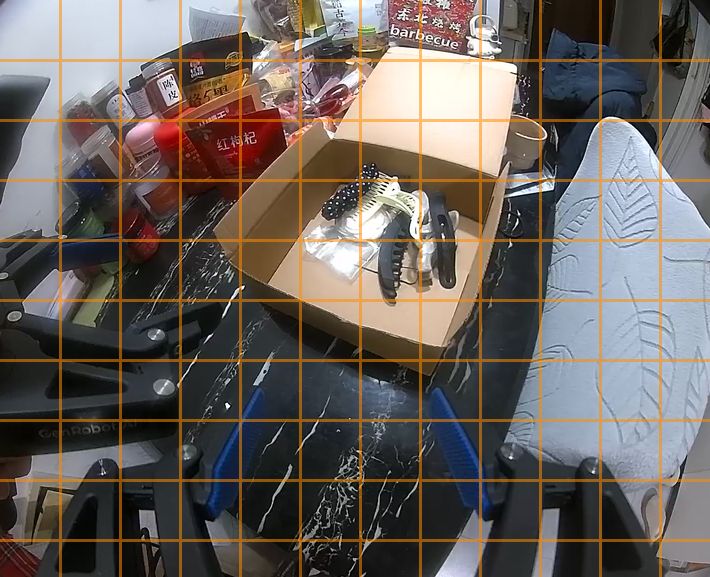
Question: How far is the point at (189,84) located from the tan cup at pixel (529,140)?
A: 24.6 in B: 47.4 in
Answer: A

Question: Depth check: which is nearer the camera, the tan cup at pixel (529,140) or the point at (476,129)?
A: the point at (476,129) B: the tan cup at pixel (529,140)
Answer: A

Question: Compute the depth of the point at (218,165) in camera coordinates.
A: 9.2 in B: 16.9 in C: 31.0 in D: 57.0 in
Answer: B

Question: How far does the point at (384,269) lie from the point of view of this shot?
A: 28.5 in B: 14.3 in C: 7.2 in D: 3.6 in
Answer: B

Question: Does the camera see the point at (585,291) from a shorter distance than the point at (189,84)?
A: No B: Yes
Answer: B

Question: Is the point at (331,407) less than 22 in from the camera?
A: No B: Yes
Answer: B

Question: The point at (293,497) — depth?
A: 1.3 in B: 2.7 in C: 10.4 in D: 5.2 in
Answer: C

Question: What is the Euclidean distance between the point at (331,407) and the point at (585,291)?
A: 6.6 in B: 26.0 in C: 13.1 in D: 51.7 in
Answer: C

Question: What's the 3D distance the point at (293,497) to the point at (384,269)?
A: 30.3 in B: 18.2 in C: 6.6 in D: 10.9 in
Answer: D

